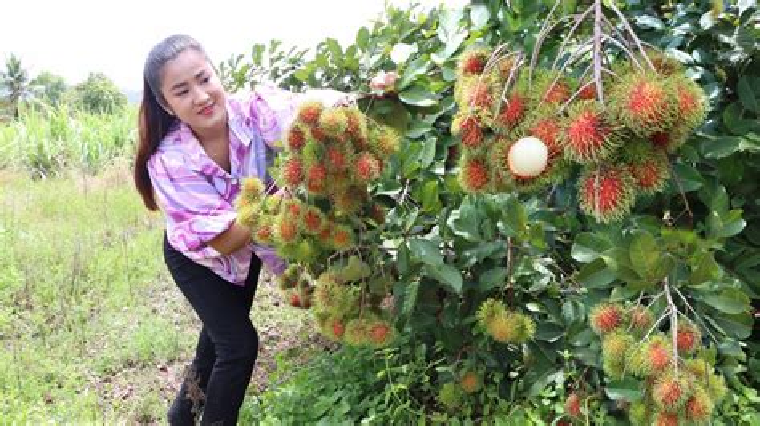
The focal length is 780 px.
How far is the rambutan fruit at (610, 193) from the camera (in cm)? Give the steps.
Opposite edges: (577, 193), (637, 193)
True size ≈ 6.9 cm
Size in the image = 637 − 577 = 60 px
Distance from the camera = focal length × true size ÷ size in the image = 780 × 6.9 ÷ 60 = 89.7 cm
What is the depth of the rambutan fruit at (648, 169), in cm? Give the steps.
Opposite edges: (645, 139), (645, 193)
True size ≈ 6.3 cm
Size in the image = 193 − 139 = 54 px
Distance from the camera = focal length × true size ÷ size in the image = 780 × 6.3 ÷ 54 = 91.0 cm
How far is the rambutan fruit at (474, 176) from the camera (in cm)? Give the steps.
Opposite edges: (473, 156), (473, 192)
True size ≈ 4.9 cm
Size in the image = 192 − 156 = 36 px
Distance from the camera = focal length × true size ÷ size in the image = 780 × 4.9 ÷ 36 = 106.2 cm
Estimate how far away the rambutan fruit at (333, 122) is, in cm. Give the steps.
Opposite edges: (333, 107), (333, 137)
True size ≈ 5.2 cm
Size in the image = 137 − 107 = 30 px
Distance from the camera = focal length × true size ÷ size in the image = 780 × 5.2 ÷ 30 = 135.2 cm
